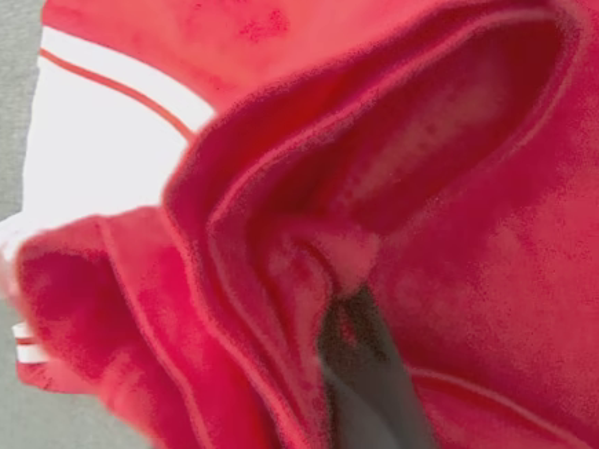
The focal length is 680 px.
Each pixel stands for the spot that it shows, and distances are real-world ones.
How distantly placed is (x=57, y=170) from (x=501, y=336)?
187mm

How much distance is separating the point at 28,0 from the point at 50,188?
13.7cm

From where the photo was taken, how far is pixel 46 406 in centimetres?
30.3

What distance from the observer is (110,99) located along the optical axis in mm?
249

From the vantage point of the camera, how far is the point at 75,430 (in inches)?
11.33

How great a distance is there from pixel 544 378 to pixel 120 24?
0.19 meters

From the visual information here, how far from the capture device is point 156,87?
23.5cm

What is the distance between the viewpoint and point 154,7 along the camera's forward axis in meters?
0.24

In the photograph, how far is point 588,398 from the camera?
143 millimetres

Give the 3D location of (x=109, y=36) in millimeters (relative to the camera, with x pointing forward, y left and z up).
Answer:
(249, 71, 70)

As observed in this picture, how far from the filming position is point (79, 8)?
26.0 centimetres

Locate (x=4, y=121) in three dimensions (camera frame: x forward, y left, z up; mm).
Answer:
(343, 152, 53)

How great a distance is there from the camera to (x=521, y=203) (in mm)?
153

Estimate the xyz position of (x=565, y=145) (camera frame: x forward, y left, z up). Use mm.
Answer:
(150, -59, 18)

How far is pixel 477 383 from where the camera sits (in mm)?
153
